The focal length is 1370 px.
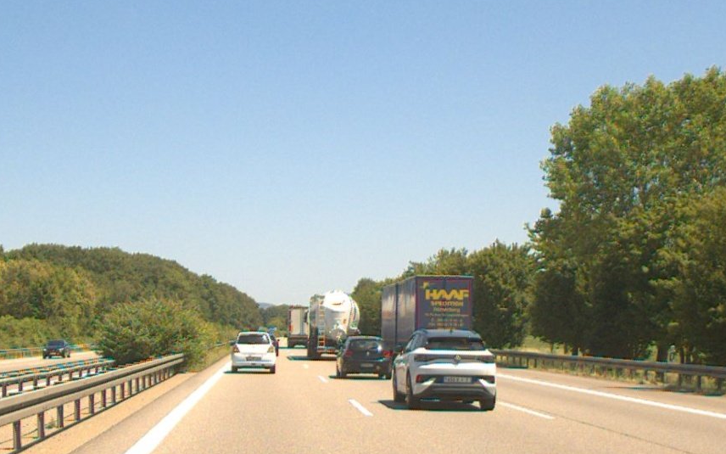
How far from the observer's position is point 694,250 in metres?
54.0

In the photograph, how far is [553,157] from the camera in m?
72.4

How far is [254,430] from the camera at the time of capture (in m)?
21.1

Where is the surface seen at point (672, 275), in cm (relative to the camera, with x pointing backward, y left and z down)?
(-6207, -1380, 211)

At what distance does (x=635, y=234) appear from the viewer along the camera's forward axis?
2570 inches

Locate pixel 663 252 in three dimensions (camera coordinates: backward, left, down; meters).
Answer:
(-63.28, -13.69, 1.15)

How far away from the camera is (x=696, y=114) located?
66980mm

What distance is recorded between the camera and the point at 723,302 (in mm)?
50970

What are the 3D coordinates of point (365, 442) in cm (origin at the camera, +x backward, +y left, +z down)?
(-1929, -4, 290)

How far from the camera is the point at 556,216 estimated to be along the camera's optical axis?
74468 mm

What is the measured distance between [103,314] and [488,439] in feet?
104

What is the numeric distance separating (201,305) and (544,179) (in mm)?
22946

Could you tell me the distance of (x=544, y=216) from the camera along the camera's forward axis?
2904 inches

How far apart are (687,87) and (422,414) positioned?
153ft

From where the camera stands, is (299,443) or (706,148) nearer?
(299,443)

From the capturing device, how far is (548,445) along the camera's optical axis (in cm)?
1924

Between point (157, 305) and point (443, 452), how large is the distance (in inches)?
1354

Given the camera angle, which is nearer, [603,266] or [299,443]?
[299,443]

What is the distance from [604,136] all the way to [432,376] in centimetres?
4209

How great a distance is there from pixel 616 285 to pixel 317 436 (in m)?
50.0
